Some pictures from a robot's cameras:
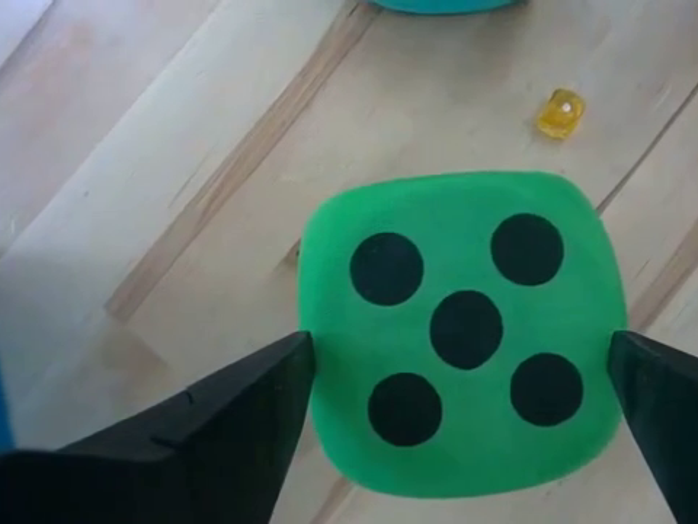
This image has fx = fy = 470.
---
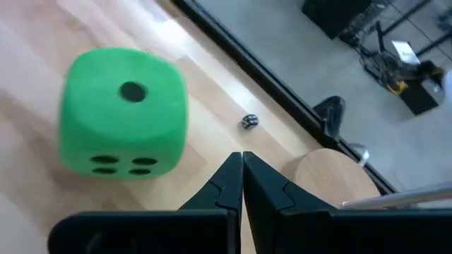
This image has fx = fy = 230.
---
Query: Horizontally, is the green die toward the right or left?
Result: left
